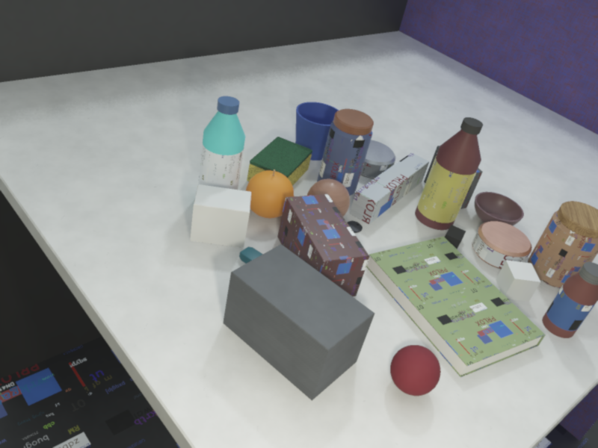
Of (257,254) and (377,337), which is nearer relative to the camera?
(377,337)

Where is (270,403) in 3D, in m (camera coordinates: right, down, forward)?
(-0.030, 0.193, 0.628)

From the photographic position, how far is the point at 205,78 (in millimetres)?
1236

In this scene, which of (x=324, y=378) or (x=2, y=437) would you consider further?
(x=2, y=437)

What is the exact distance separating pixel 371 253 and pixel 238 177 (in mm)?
227

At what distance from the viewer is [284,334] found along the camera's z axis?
629mm

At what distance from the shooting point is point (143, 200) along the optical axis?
0.87m

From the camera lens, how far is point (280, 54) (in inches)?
55.74

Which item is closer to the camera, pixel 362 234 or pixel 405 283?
pixel 405 283

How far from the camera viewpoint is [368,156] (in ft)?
3.37

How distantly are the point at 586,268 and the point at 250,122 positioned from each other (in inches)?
25.30

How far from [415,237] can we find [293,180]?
21.7 centimetres

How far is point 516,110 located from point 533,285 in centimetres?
71.6

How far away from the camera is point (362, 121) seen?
90.6 centimetres

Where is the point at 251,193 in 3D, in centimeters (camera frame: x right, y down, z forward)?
(-6.9, -4.4, 85.3)

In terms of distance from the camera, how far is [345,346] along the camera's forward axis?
0.63m

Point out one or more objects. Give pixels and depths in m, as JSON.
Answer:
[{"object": "bowl", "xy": [497, 208], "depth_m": 1.015}, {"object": "block", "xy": [454, 236], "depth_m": 0.911}, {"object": "bottle", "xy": [223, 146], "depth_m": 0.806}, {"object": "ball", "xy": [415, 370], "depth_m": 0.638}]

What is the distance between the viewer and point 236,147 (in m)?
0.81
